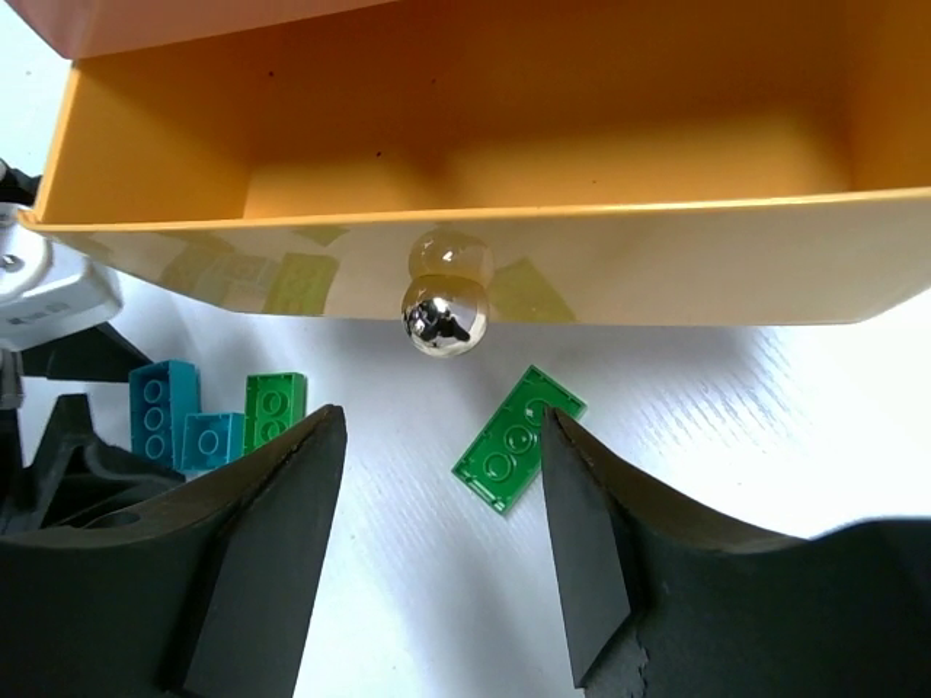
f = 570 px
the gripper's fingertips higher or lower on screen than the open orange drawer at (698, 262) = lower
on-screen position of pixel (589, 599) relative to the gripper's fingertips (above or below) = below
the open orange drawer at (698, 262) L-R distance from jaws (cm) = right: 5.6
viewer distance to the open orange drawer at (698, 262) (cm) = 12.2
